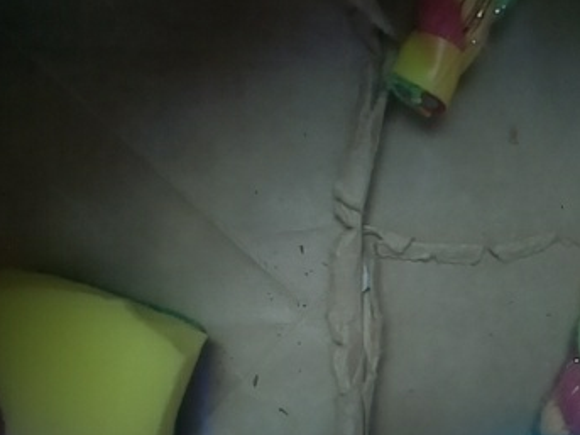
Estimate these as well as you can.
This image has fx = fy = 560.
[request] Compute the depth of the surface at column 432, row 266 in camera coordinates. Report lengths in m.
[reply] Roughly 0.128 m
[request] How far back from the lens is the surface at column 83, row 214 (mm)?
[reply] Roughly 134 mm
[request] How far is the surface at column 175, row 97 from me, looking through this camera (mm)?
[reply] Roughly 135 mm
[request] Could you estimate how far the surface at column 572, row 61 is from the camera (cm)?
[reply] Roughly 13.0 cm
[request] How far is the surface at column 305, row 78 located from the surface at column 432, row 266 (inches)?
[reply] Roughly 2.0 in
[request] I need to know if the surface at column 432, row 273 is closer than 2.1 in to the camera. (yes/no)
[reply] No
